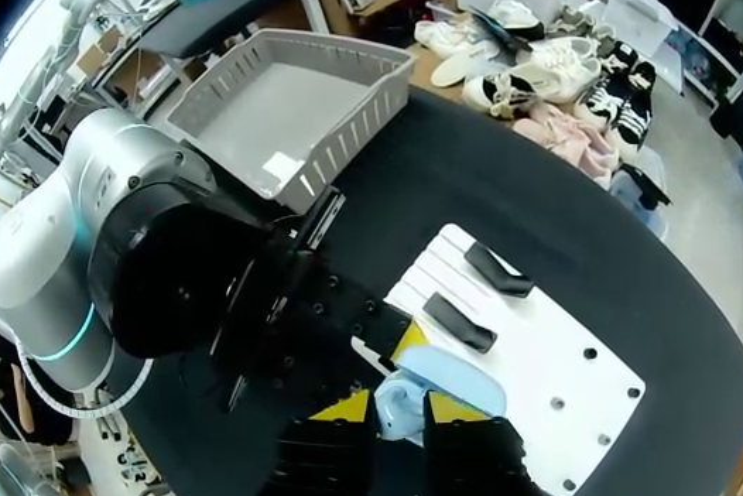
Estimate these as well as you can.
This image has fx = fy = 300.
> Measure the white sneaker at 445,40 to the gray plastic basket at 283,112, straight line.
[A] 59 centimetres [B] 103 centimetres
[A] 59 centimetres
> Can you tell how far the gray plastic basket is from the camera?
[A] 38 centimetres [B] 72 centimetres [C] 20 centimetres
[A] 38 centimetres
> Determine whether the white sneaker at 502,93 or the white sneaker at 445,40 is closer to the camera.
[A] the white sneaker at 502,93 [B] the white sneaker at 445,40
[A] the white sneaker at 502,93
